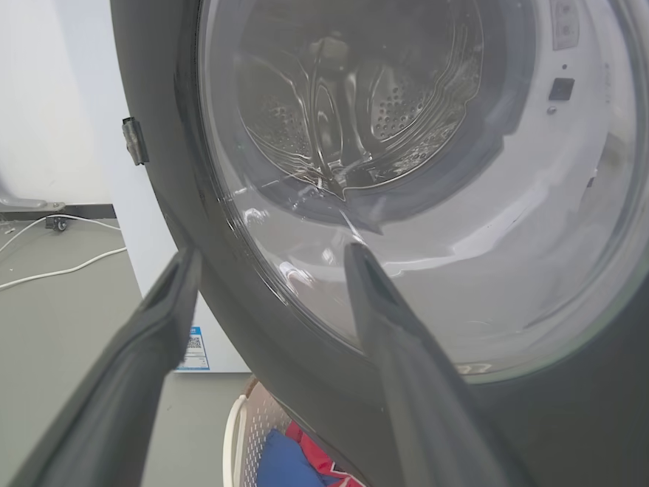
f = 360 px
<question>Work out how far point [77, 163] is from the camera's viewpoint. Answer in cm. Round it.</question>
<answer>97 centimeters</answer>
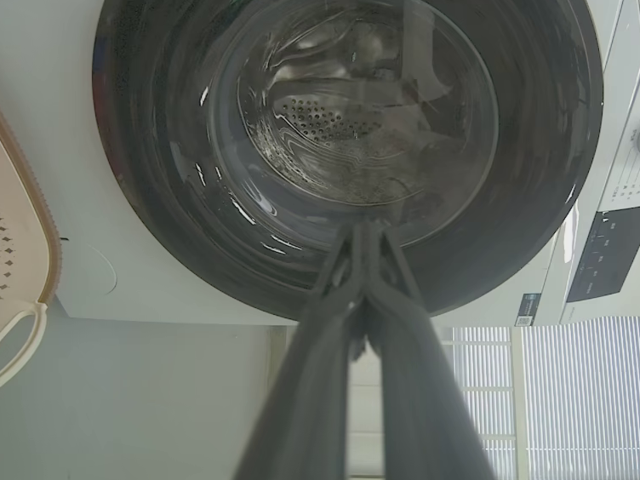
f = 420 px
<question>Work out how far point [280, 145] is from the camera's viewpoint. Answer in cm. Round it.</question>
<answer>52 centimeters</answer>
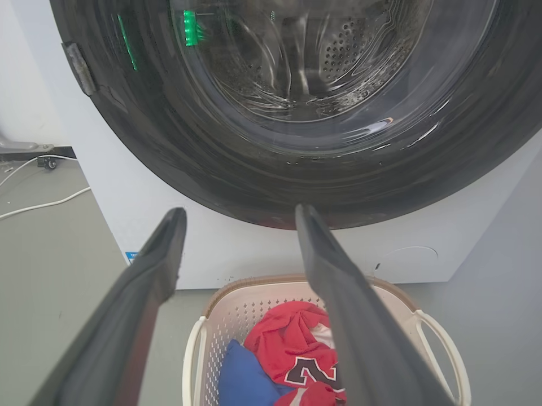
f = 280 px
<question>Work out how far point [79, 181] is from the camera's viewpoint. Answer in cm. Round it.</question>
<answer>86 centimeters</answer>
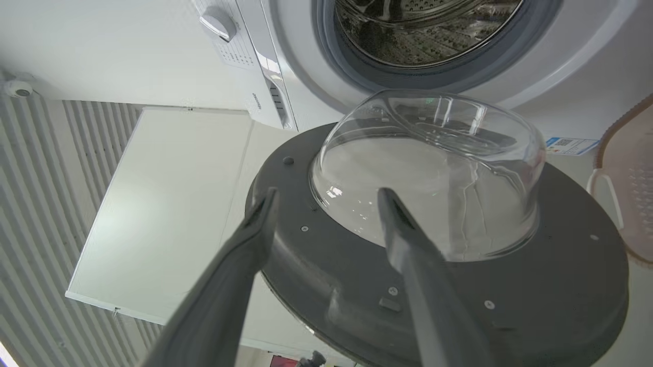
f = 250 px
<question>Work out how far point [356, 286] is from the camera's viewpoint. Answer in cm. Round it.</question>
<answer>21 centimeters</answer>
